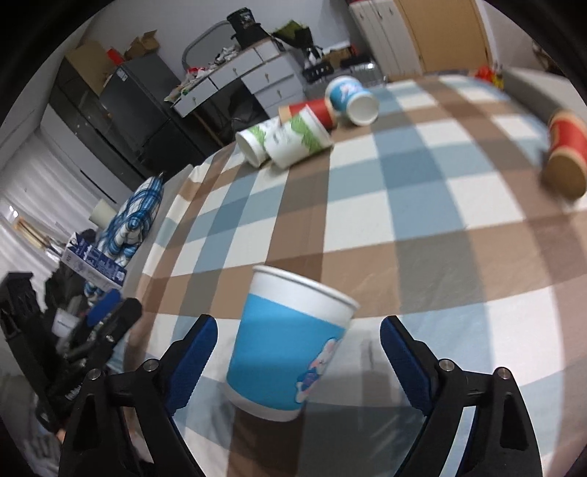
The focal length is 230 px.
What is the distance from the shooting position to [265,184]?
0.325 m

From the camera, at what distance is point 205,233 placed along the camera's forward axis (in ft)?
1.089

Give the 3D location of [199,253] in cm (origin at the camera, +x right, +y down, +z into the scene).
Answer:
(-14.6, -0.2, 30.9)

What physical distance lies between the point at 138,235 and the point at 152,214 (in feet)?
0.184

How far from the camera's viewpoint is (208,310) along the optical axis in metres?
0.235

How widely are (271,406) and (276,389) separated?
1.1cm

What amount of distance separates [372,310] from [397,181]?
0.449 feet

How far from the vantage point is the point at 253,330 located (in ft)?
0.385

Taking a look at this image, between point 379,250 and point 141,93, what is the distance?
6.970 ft

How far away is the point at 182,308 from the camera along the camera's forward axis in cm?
26.1

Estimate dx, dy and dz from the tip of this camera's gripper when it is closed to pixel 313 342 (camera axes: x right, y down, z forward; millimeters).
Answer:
(6, 10, -16)

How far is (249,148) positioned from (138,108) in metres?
1.925

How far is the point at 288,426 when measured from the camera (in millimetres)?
131

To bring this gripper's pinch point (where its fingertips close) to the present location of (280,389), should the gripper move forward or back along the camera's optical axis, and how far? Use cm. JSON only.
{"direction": "back", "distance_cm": 2.3}

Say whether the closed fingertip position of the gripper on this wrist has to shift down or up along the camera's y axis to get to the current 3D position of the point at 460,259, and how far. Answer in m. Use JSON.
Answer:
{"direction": "up", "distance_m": 0.033}

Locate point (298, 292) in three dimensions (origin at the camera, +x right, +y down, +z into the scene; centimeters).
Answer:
(-0.1, 1.9, 11.5)

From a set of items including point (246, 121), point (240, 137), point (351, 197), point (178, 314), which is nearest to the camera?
point (351, 197)

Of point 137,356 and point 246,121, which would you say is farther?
point 246,121

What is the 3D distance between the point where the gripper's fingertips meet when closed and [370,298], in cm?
6.0

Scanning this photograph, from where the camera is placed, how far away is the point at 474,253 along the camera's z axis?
0.444 feet

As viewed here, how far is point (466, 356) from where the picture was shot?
10.4 cm

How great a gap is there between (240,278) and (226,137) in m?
1.906

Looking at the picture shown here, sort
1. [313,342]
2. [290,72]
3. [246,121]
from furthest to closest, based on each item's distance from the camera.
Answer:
[246,121]
[290,72]
[313,342]

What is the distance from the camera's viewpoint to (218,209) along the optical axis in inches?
14.02

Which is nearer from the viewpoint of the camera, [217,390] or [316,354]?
[316,354]

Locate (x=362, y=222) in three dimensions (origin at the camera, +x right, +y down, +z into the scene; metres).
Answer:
(0.058, -0.030, 0.203)

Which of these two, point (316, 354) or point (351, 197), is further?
point (351, 197)
